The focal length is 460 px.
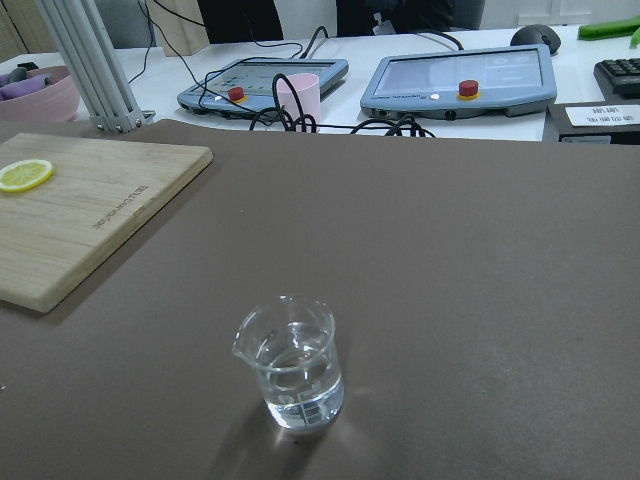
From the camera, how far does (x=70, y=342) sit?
334 mm

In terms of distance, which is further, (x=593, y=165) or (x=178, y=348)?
(x=593, y=165)

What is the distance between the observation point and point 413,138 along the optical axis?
48.6cm

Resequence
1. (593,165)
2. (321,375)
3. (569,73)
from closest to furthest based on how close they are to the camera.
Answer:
(321,375)
(593,165)
(569,73)

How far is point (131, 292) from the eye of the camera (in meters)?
0.366

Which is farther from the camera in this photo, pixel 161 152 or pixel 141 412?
pixel 161 152

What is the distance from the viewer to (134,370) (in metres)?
0.305

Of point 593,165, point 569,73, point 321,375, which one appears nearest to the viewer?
point 321,375

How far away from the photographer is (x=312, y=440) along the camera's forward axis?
24.9cm

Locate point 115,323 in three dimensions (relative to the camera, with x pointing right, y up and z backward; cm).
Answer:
(-15.2, -6.3, -34.2)

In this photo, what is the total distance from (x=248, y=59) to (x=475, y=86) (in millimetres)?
554

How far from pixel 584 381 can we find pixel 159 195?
37.8 cm

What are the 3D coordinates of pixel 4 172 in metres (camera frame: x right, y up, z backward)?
(-0.355, 0.074, -0.516)

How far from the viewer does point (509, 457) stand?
8.89 inches

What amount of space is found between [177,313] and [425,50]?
84.2cm

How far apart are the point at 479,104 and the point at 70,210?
1.831 feet

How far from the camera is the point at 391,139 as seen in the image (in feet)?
1.612

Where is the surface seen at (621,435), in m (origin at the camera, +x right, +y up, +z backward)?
(0.147, -0.096, -0.225)

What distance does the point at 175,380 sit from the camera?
0.294 m

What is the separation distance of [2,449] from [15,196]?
308mm

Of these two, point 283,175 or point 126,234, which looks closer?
point 126,234

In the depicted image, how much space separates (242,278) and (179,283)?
0.051 m

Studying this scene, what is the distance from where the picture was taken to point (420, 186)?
41.7cm
